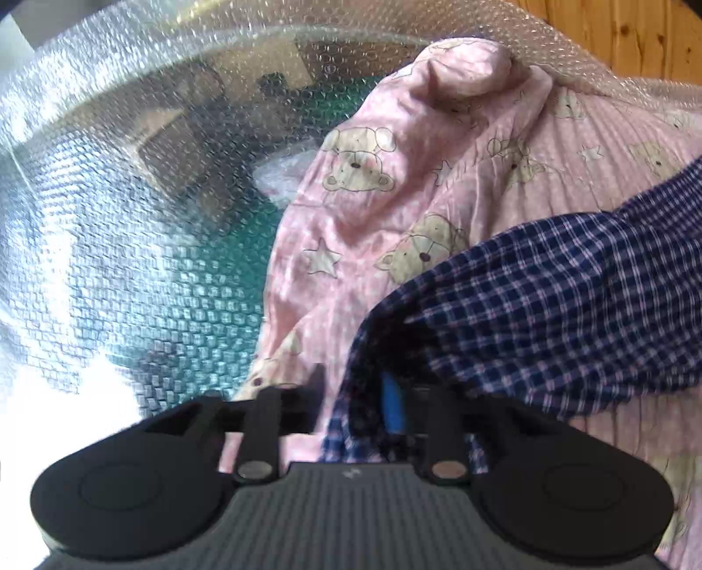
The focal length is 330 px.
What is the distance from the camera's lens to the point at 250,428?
0.246ft

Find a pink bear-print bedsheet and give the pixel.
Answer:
[395,183]

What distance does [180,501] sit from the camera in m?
0.046

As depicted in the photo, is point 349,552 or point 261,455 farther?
point 261,455

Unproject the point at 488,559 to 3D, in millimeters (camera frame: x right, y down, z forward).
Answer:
(21, 41, 35)

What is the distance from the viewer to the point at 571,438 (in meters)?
0.061

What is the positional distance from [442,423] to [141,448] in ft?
0.244

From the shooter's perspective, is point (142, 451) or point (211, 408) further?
point (211, 408)

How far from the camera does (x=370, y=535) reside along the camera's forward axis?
1.69 inches

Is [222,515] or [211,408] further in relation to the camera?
[211,408]

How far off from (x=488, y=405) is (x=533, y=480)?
0.038m

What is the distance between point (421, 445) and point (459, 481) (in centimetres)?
1.5

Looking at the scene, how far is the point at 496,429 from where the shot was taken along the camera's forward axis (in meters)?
0.073

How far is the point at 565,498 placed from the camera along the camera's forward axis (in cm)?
4.3

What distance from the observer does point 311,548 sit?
0.040 metres

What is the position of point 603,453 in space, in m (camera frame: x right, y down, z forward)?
(0.059, 0.037, 0.053)

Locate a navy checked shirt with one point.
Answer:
(548, 297)

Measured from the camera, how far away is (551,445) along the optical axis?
0.060 m
